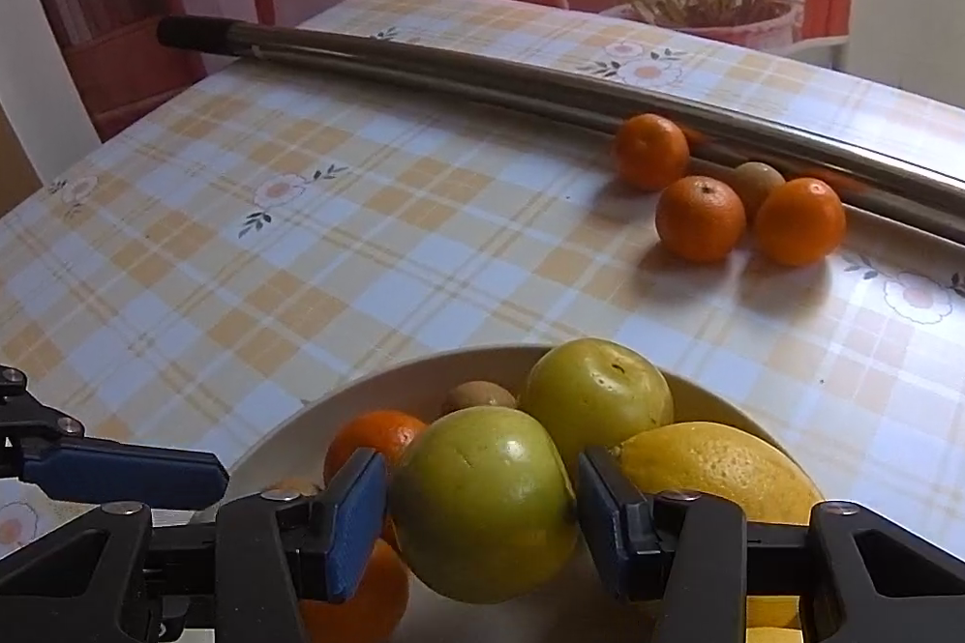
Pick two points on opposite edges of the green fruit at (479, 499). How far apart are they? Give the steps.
Actual span ≈ 3.9 cm
Endpoints: (459, 410), (503, 600)
Span in the image = √((503 − 459)² + (600 − 410)²) = 195 px
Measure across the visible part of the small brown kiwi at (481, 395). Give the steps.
Actual span ≈ 2.1 cm
Endpoints: (445, 399), (510, 392)
Span in the image = √((510 − 445)² + (399 − 392)²) = 65 px
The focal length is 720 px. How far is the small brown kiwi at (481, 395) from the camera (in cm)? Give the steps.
Depth = focal length × actual span ÷ span in the image = 720 × 2.1 ÷ 65 = 23.3 cm
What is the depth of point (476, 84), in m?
0.40
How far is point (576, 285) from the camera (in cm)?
29.5
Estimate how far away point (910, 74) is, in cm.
116.9
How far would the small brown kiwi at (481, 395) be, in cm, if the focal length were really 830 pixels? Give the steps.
Depth = focal length × actual span ÷ span in the image = 830 × 2.1 ÷ 65 = 26.8 cm
